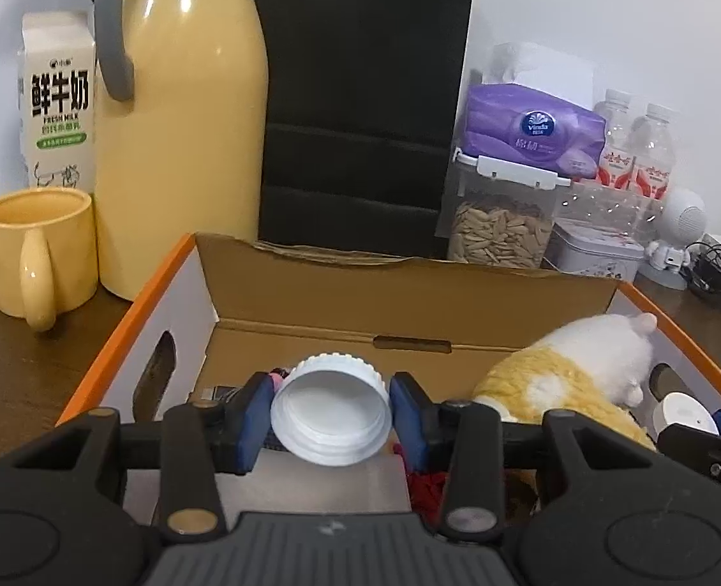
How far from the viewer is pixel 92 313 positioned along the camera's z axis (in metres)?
0.323

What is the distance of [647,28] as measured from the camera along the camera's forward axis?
1.517ft

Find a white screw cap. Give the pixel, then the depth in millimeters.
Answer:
(325,432), 154 millimeters

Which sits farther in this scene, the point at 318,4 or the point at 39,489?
the point at 318,4

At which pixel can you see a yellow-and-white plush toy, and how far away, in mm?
[573, 368], 209 mm

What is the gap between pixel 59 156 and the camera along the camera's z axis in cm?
37.2

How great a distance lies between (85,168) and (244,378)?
11.14 inches

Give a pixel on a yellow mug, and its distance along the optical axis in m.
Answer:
(37,254), 0.255 m

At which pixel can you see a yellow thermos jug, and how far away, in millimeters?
[184,93], 281 millimeters

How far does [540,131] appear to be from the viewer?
1.308 feet

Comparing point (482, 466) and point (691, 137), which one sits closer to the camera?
point (482, 466)

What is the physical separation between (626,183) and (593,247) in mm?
129

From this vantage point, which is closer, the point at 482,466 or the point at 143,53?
the point at 482,466

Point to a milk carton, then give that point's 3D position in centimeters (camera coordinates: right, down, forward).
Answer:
[57, 93], at (-27.7, -18.0, 34.4)

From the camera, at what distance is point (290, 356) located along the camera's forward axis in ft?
1.034

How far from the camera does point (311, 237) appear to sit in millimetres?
474

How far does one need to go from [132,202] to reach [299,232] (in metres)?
0.193

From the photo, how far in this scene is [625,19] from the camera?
46.0 centimetres

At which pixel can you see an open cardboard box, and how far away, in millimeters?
[401,285], 326 millimeters

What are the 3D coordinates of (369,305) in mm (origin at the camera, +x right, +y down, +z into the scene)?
(6, 9, 332)

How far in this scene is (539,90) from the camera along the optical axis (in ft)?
1.363

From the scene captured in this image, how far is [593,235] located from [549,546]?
1.601 ft

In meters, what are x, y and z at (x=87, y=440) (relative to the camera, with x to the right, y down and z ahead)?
(-0.054, 0.030, 0.080)
